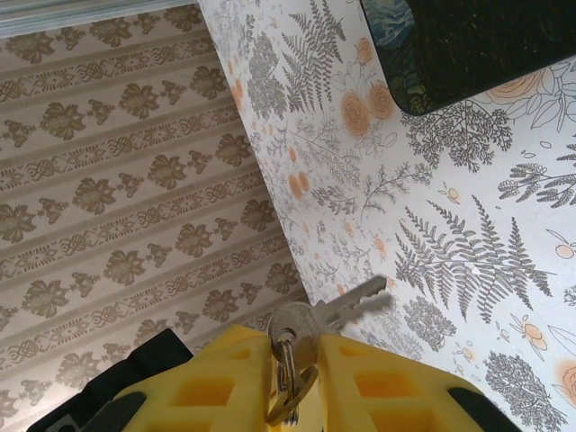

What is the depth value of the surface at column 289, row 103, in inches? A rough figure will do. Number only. 17
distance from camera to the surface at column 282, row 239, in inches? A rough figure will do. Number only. 29
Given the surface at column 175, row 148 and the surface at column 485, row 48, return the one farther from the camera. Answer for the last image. surface at column 175, row 148
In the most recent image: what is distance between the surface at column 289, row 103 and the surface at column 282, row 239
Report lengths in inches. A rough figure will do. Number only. 14
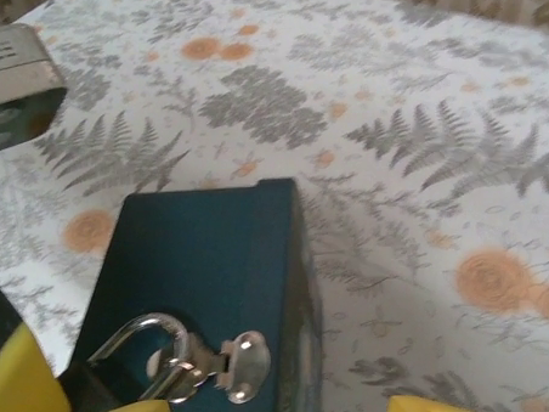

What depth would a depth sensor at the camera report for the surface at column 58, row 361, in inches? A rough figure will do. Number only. 12
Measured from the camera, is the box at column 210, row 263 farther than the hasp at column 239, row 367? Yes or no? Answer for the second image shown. yes
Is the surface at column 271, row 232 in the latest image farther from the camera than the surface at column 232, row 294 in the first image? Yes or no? no
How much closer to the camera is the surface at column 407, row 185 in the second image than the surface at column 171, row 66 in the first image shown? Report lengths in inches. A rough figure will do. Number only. 13
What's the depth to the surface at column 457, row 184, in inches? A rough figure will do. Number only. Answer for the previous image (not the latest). 9
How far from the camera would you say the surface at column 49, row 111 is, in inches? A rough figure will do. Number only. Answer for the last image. 7
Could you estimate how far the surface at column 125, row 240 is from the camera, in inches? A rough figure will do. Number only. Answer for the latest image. 7
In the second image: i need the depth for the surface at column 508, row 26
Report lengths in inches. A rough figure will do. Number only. 18
